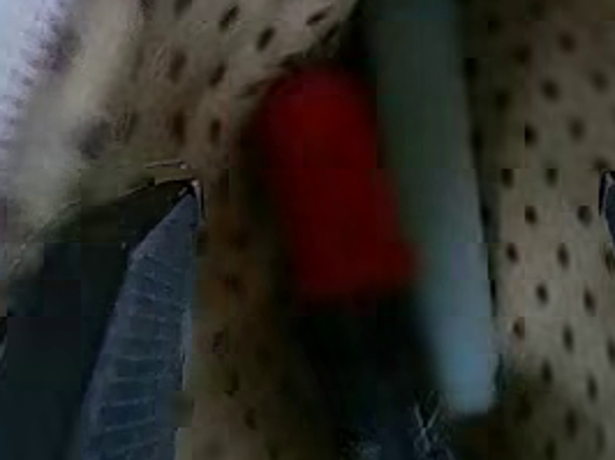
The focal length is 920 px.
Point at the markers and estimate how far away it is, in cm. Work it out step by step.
Pixel: (378, 181)
Endpoints: (325, 397), (427, 369)
Span in pixels = √((427 - 325)² + (397 - 369)²) = 106 px
True span ≈ 1.8 cm
Distance from the camera = focal length · true span / span in pixels = 920 · 1.8 / 106 = 15.6 cm
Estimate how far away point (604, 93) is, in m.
0.142
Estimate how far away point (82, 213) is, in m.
0.082
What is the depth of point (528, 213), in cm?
15.6
